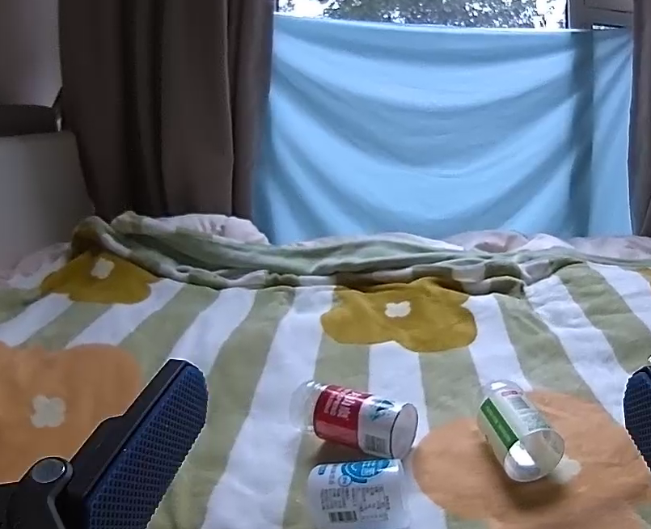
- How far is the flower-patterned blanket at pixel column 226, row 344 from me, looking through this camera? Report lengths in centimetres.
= 69.4
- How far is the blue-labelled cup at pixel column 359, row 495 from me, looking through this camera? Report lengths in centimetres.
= 36.0
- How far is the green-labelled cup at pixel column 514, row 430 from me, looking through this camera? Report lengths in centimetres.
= 41.6
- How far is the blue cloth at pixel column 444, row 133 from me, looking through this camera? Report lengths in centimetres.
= 128.5
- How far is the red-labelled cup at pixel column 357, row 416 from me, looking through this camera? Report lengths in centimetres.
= 46.9
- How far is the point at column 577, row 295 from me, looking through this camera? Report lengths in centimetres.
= 75.7
